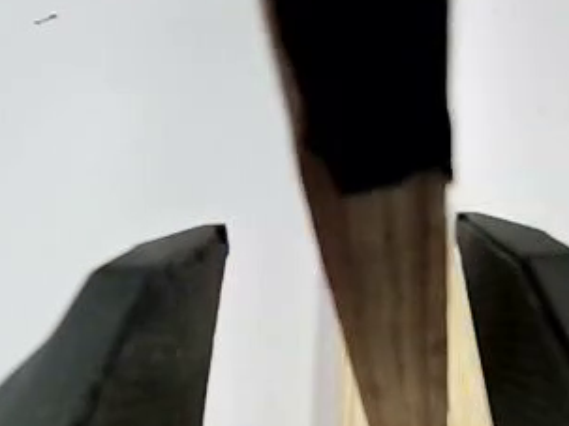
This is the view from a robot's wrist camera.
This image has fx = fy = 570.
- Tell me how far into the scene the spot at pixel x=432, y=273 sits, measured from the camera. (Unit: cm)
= 7.1
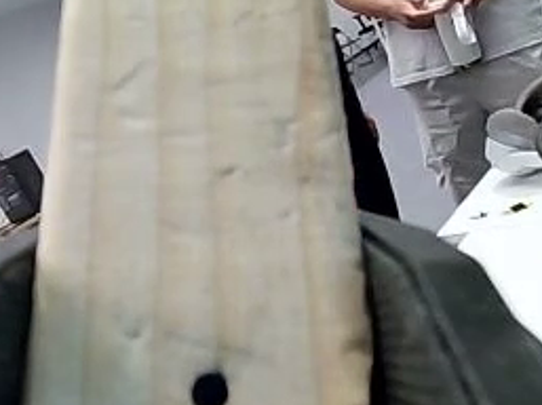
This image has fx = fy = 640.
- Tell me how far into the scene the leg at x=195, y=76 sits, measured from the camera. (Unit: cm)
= 8.1
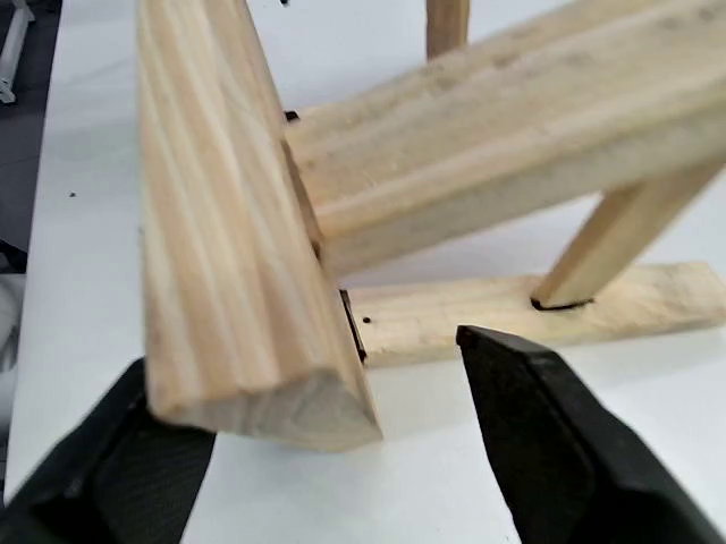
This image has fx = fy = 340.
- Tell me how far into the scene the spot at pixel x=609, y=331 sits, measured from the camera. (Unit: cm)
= 18.7
